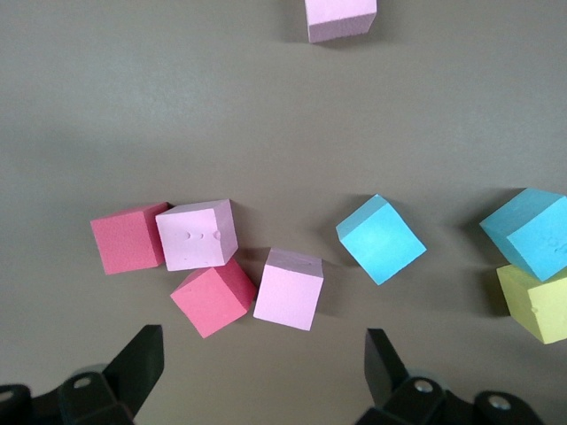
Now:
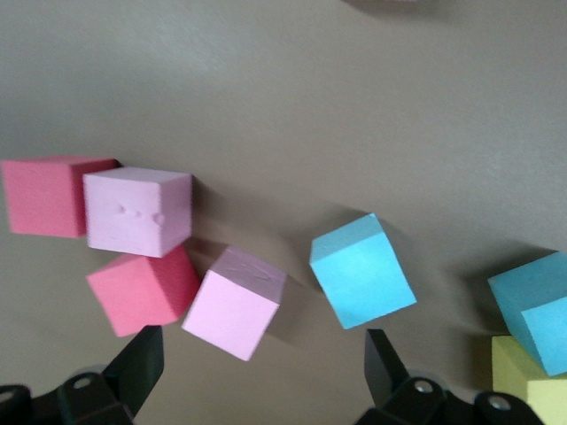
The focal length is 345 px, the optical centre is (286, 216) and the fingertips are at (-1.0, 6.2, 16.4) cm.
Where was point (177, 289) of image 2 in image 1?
[240, 290]
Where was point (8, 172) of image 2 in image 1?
[97, 228]
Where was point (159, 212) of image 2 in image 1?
[216, 230]
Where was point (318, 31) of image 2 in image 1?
[301, 70]
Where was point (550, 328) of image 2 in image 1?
[532, 244]
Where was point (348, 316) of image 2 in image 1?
[379, 274]
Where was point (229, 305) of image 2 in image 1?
[286, 288]
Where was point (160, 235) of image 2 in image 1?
[221, 247]
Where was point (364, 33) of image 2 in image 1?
[335, 63]
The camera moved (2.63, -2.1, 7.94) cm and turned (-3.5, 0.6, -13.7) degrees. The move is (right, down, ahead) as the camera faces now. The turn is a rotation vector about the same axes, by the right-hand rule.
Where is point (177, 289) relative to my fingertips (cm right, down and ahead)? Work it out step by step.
Match in image 1: (240, 290)
Lens distortion: small
Without the rotation = (240, 290) rotated by (3.5, -0.6, 13.7) degrees = (223, 255)
Shift in x = 223 − 177 = 46 px
Pixels from centre = 223 − 286 = -63 px
Depth = (focal length × move right − pixels from centre × move ahead) / shift = (345 × 2.63 − (-63) × 7.94) / 46 = (907.35 − (-500.22)) / 46 = 1407.57 / 46 = 30.6 cm
Right of the camera = (x − centre x) × depth / focal length = (177 − 286) × 30.6 / 345 = -9.7 cm
Down from the camera = (y − centre y) × depth / focal length = (289 − 216) × 30.6 / 345 = 6.5 cm
Offset = (right, down, depth) − fingertips = (-9.7, 6.5, 30.6) − (-1.0, 6.2, 16.4) = (-8.7, 0.3, 14.2) cm
Is that point where the fingertips would close? no
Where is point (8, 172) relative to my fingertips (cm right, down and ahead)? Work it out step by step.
Match in image 1: (97, 228)
Lens distortion: small
Without the rotation = (97, 228) rotated by (3.5, -0.6, 13.7) degrees = (97, 161)
Shift in x = 97 − 8 = 89 px
Pixels from centre = 97 − 286 = -189 px
Depth = (focal length × move right − pixels from centre × move ahead) / shift = (345 × 2.63 − (-189) × 7.94) / 89 = (907.35 − (-1500.66)) / 89 = 2408.01 / 89 = 27.1 cm
Right of the camera ≈ -22.1 cm
Down from the camera ≈ -3.5 cm
Offset = (right, down, depth) − fingertips = (-22.1, -3.5, 27.1) − (-1.0, 6.2, 16.4) = (-21.1, -9.7, 10.7) cm
Is that point where the fingertips would close? no
